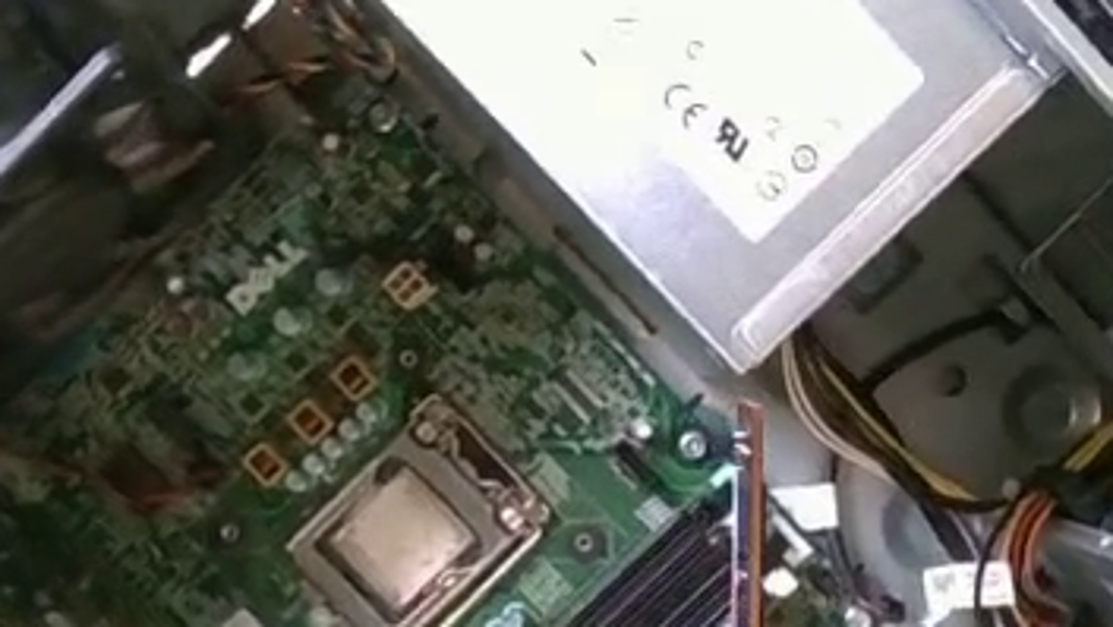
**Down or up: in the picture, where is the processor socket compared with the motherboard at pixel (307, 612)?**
Up.

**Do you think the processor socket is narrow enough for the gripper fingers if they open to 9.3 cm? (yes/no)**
Yes.

